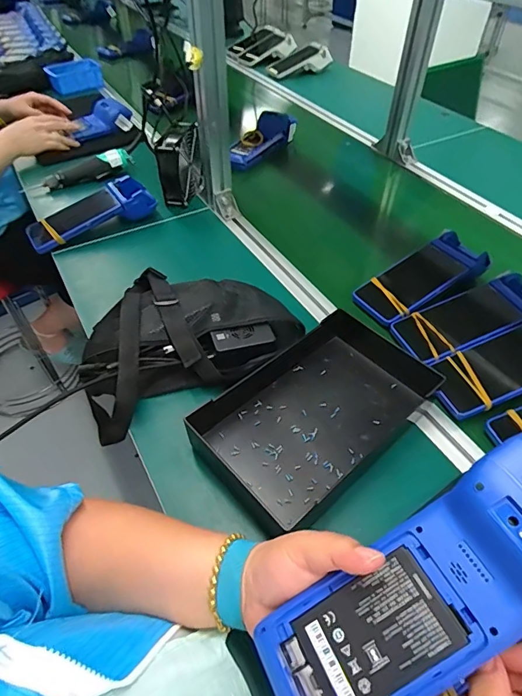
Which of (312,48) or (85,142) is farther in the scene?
(312,48)

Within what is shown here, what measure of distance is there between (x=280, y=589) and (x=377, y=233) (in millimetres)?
1052

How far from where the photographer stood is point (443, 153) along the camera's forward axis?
3.640 feet

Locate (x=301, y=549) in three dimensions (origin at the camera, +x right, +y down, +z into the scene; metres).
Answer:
(0.027, 0.134, 0.290)

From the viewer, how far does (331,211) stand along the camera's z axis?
3.919 feet

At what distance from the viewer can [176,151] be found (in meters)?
0.78

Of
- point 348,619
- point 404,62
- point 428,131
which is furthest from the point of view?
point 428,131

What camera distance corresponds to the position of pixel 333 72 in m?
1.42

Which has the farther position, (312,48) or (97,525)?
(312,48)

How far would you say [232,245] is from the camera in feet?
2.74

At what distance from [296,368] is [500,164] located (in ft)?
3.06

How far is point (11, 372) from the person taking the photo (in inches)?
59.90

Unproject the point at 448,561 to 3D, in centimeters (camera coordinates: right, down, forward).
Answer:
(11.3, 12.9, 26.2)

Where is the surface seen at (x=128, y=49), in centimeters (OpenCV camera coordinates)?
(-46.1, -104.1, 152.0)

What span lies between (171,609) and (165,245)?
0.63m

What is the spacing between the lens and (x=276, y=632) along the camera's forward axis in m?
0.28

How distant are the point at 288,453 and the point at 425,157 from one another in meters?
0.95

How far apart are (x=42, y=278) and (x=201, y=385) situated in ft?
2.50

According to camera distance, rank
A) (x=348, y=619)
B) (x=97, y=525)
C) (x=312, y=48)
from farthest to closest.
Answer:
(x=312, y=48)
(x=97, y=525)
(x=348, y=619)

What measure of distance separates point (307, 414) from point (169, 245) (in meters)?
0.47

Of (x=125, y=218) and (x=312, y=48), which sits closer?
(x=125, y=218)

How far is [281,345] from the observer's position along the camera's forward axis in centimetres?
54.8

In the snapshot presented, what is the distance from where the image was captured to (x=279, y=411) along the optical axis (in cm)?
52.3
